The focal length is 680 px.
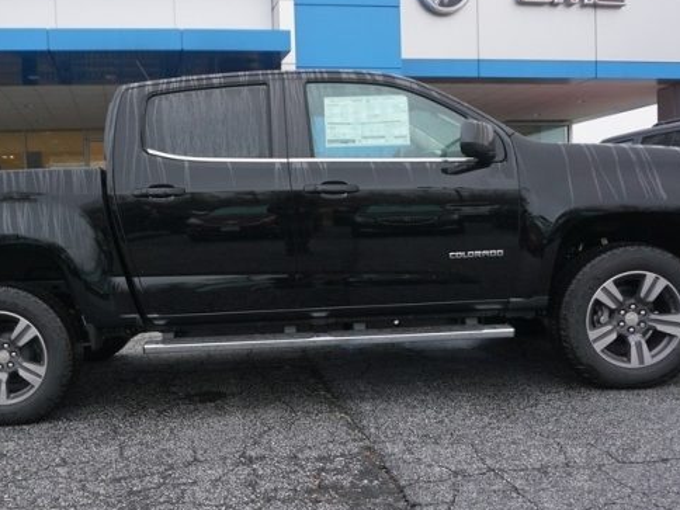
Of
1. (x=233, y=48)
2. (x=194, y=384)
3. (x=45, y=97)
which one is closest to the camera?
(x=194, y=384)

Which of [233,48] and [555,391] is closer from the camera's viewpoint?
[555,391]

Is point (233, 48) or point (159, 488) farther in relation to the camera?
point (233, 48)

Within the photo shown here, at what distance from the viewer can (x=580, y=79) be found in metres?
16.1

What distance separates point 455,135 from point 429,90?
328 millimetres

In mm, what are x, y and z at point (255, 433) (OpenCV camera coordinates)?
(-465, 974, 3640)

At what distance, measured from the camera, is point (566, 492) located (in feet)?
9.68

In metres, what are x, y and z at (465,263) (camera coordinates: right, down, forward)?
(0.73, 0.05, 4.12)

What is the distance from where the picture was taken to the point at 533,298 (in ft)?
14.0

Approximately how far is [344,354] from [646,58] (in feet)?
44.7

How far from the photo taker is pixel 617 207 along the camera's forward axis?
4227 mm

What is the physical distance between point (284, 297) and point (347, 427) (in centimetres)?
83

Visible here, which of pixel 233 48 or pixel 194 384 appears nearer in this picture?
pixel 194 384

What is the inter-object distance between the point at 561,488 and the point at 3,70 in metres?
12.8

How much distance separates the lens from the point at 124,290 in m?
3.78

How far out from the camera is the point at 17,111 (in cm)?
1706

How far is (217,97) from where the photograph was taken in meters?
4.08

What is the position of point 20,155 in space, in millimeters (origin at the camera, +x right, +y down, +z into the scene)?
(-10399, -3264, 21273)

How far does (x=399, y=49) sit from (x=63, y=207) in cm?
1129

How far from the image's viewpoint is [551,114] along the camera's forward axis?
75.0 feet

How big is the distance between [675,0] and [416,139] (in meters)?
14.7

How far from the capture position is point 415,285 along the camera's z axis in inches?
162

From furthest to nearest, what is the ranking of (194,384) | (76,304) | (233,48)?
(233,48) → (194,384) → (76,304)
